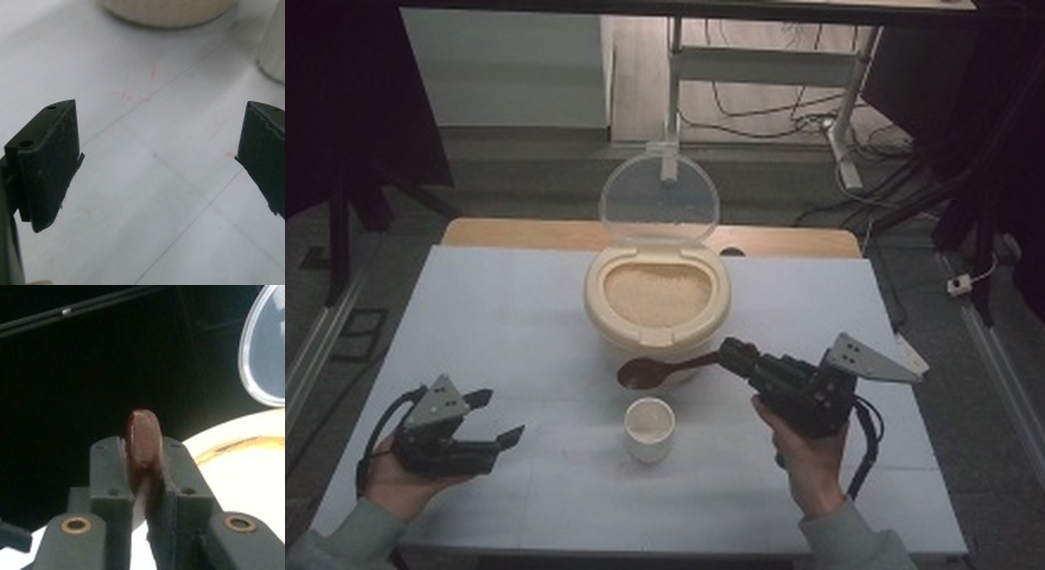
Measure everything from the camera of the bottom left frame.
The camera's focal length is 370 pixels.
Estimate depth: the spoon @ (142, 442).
9.0 cm.
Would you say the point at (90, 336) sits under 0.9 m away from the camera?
No.
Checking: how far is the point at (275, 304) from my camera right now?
33.3 cm.
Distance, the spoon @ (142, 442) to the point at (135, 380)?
140.8 cm.
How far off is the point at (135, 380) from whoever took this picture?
148.5 cm.
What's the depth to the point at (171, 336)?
156.6 cm.
